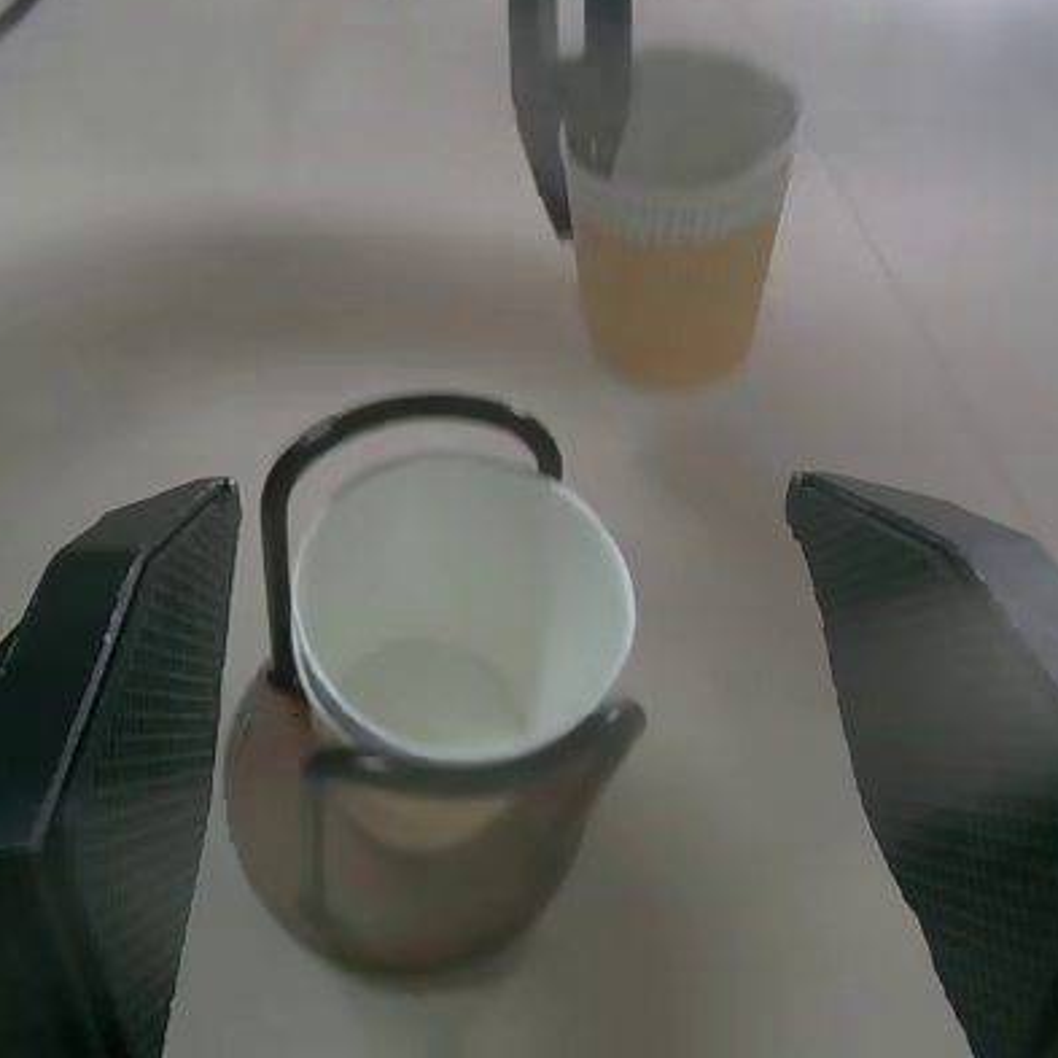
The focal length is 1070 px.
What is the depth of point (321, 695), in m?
0.214
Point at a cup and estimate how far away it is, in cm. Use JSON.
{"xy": [677, 230], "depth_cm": 29.3}
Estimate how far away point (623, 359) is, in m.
0.344
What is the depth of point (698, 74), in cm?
28.9
